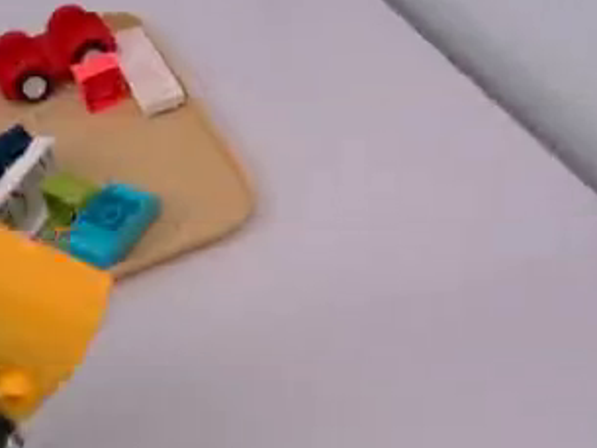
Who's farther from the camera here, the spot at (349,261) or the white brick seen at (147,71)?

The more distant is the white brick seen at (147,71).

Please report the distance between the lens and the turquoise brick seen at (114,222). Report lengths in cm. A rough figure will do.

Depth: 46 cm.

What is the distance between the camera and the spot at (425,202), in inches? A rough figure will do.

About 19 in.

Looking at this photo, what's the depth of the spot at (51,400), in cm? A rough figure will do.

Approximately 40 cm.

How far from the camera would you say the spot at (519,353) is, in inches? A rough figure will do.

The camera is 16 in from the spot at (519,353).

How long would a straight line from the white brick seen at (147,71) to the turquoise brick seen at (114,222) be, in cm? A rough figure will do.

Approximately 16 cm.

